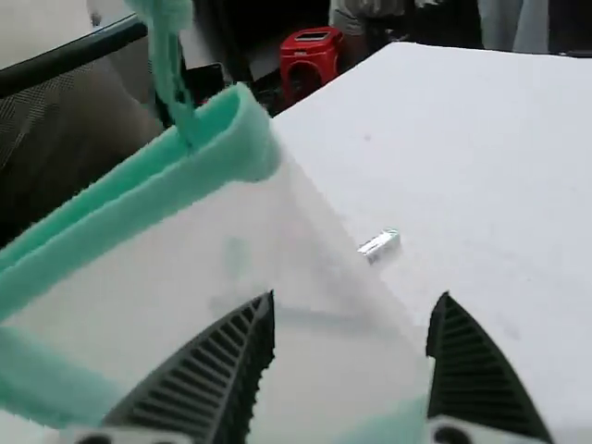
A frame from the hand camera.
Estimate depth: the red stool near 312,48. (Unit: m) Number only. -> 1.978
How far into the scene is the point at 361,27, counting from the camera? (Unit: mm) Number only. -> 1940
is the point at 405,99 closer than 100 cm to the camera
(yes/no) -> Yes
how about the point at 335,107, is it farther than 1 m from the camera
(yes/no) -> No
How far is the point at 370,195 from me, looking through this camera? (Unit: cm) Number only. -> 46.1
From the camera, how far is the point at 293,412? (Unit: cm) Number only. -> 27.9
